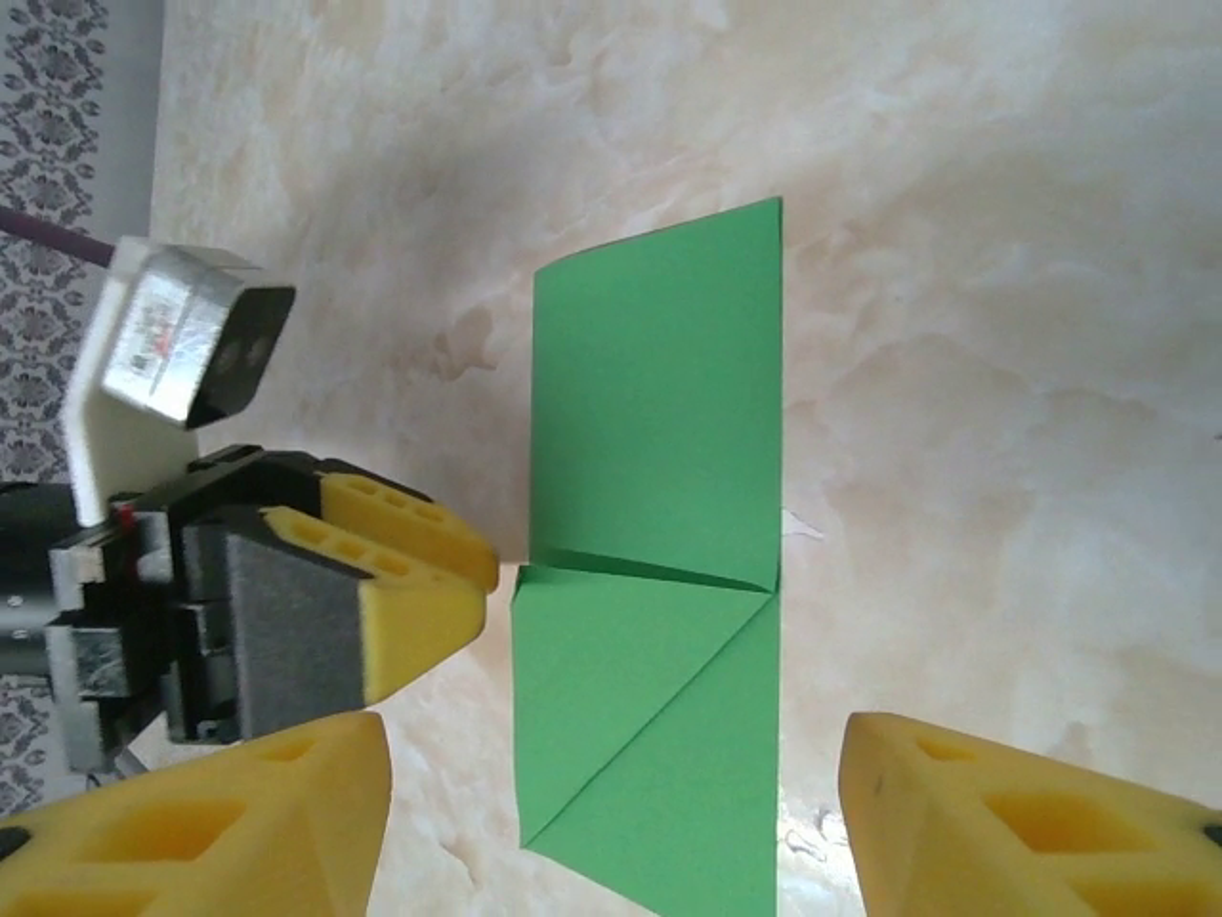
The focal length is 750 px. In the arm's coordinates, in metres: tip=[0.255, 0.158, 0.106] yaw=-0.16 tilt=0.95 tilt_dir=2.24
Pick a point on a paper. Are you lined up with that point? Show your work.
Paper: pixel (646, 612)
Spot straight below the gripper: (937, 671)
Gap right in the picture ≈ -0.084 m
Gap up in the picture ≈ 0.010 m
Picture right, in the arm's axes = (cos(yaw), sin(yaw)) = (cos(-0.16), sin(-0.16)) = (0.987, -0.159)
Picture up, in the arm's axes = (-sin(yaw), cos(yaw)) = (0.159, 0.987)
Move = gap right × picture right + gap up × picture up = -0.084 × (0.987, -0.159) + 0.010 × (0.159, 0.987) = (-0.081, 0.023) m
Target = tip + move = (0.255, 0.158) + (-0.081, 0.023) = (0.174, 0.181) m
Length of the move = √((-0.081)² + 0.023²) = 0.084 m
Lined up (within 0.02 m)? 0.084 ≥ 0.02, so no
